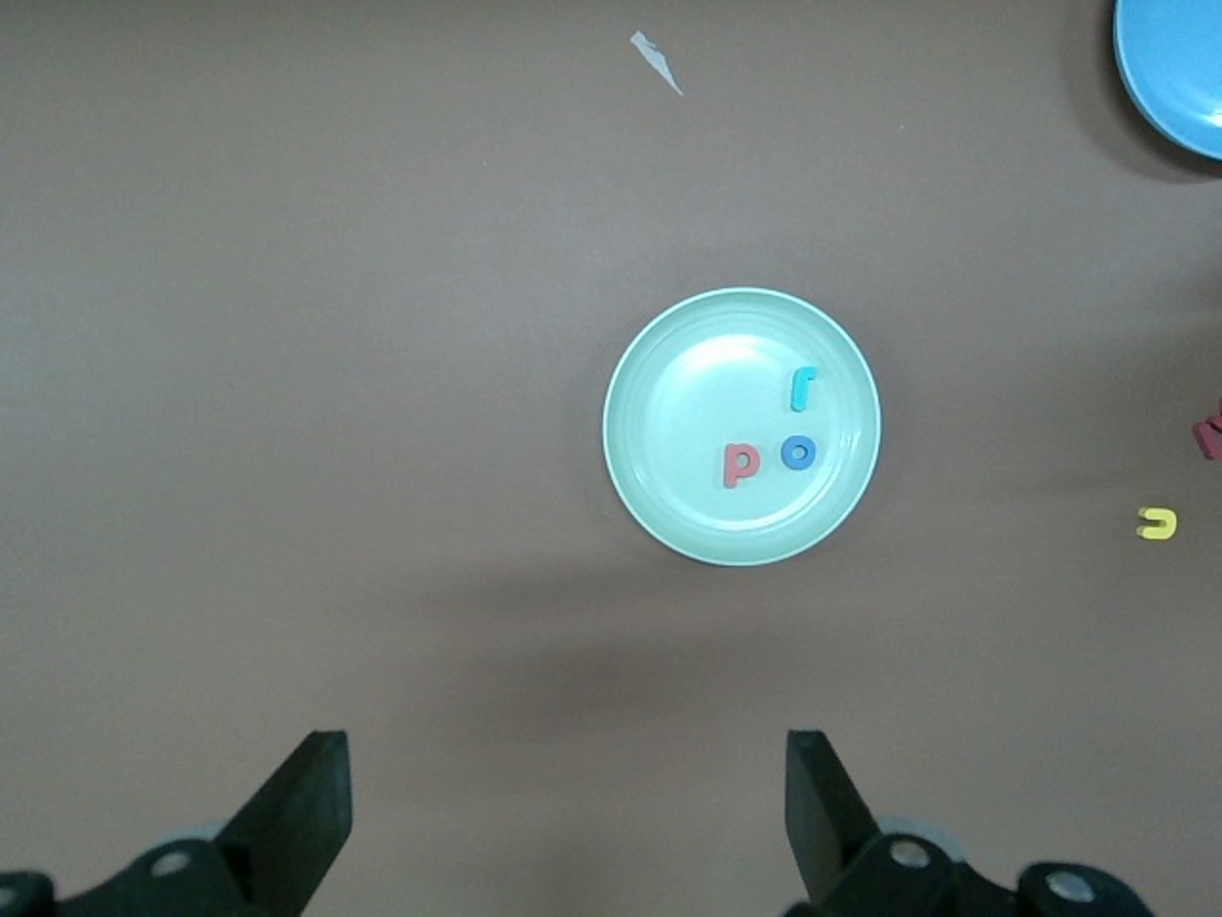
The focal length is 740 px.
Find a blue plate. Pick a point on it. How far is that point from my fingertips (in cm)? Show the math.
Where the fingertips would meet: at (570, 746), depth ≈ 16.4 cm
Blue plate: at (739, 415), depth ≈ 54.5 cm
Ahead = object depth - fingertip depth = 54.5 - 16.4 = 38.1 cm
Right of the fingertips ≈ 10.1 cm
Down from the fingertips ≈ -10.0 cm
Straight-line distance = √(ahead² + right² + down²) = √(38.1² + 10.1² + (-10.0)²) = 40.7 cm
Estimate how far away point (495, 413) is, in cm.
55.3
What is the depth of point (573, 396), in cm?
55.1
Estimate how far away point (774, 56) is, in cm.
52.6
